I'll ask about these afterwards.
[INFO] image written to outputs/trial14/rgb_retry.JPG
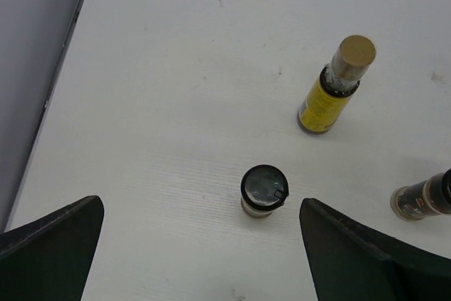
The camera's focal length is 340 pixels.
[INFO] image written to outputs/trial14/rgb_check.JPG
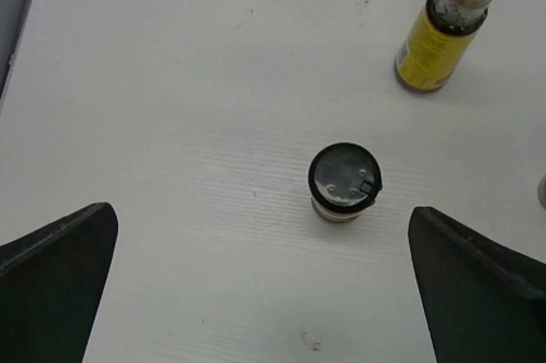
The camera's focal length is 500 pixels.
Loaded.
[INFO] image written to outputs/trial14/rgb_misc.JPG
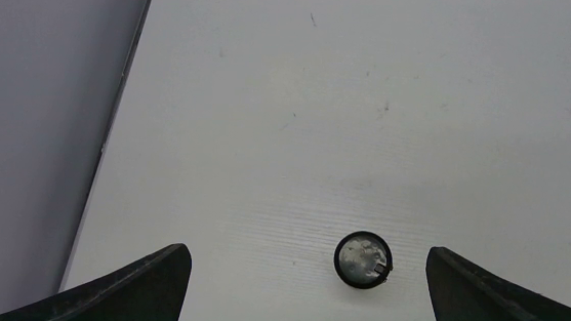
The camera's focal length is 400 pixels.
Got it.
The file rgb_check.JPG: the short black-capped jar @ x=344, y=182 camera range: 27.3 centimetres.
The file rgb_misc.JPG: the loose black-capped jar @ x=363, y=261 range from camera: 27.6 centimetres.
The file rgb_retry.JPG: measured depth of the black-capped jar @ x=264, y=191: 28.2 centimetres.
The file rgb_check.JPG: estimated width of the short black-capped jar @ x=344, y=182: 3.9 centimetres.
